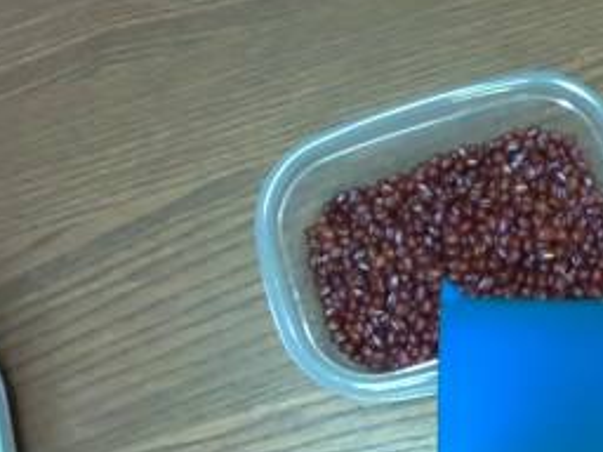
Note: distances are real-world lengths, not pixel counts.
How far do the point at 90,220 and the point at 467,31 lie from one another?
22.0 cm

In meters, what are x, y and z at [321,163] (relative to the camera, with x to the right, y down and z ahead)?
(0.010, -0.026, 0.335)

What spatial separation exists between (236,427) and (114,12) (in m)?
0.237

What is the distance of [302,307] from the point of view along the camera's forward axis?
32.0 centimetres

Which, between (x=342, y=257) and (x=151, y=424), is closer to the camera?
(x=342, y=257)

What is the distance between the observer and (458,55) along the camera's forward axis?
404 millimetres

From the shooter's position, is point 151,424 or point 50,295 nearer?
point 151,424

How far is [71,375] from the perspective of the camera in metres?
0.406

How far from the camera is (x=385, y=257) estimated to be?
0.337m

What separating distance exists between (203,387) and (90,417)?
57mm

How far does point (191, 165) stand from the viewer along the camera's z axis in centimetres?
42.1

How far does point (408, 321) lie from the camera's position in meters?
0.326

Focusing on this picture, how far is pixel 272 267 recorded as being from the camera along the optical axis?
1.053ft

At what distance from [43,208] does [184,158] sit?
0.077 m

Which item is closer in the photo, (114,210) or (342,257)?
(342,257)

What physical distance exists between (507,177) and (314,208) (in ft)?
0.293

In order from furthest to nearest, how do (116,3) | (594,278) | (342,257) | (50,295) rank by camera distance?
1. (116,3)
2. (50,295)
3. (342,257)
4. (594,278)

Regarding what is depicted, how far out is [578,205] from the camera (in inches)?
12.70

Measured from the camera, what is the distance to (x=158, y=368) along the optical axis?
1.301 feet

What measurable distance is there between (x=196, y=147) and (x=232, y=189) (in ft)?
0.102

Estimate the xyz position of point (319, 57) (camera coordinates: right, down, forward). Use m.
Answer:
(0.011, -0.089, 0.421)

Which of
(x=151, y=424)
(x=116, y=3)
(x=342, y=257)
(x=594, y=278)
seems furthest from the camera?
(x=116, y=3)

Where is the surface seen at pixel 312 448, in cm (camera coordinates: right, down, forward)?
(0.6, 10.7, 36.8)
